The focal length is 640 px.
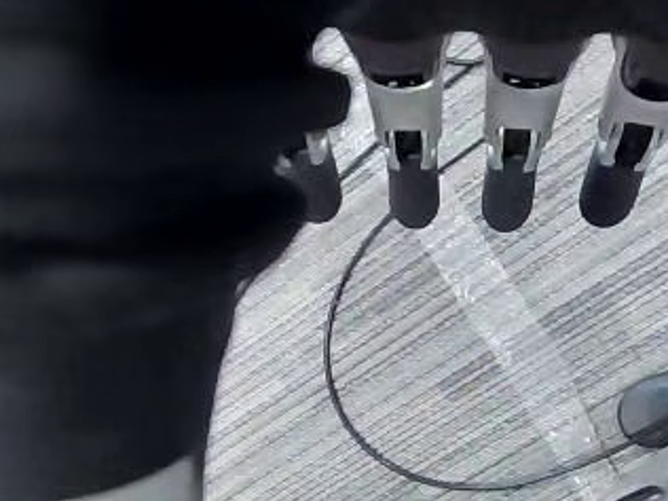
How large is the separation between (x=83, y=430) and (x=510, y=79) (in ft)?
0.385

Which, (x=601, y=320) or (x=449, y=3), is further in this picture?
(x=601, y=320)

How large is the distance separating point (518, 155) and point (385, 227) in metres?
0.470

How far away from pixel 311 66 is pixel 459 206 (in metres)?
0.566

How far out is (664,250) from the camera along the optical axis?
54.4cm

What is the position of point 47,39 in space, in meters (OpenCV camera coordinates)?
(-0.021, -0.016, 0.055)

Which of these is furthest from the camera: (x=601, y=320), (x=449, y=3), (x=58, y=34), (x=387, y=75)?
(x=601, y=320)

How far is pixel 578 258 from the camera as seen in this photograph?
0.573 meters

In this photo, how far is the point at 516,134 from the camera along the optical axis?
0.555 feet

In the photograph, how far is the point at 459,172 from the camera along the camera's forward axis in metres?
0.629

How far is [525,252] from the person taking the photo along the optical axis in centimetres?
59.3

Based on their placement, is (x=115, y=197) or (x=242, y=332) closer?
(x=115, y=197)

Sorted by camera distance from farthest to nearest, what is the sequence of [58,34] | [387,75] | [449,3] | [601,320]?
[601,320] → [387,75] → [449,3] → [58,34]

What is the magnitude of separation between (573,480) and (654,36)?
0.518 meters

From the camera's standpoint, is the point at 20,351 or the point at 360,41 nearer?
the point at 20,351

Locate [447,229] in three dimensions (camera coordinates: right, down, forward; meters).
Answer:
(0.110, -0.021, 0.617)

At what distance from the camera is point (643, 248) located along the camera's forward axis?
0.552 meters

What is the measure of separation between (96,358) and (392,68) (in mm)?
88

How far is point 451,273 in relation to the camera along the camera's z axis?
606 millimetres

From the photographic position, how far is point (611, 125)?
15.0 cm

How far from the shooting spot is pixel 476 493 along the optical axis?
1.833 ft

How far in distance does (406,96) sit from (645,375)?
0.489 m

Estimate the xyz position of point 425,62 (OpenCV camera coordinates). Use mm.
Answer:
(19, -37, 131)
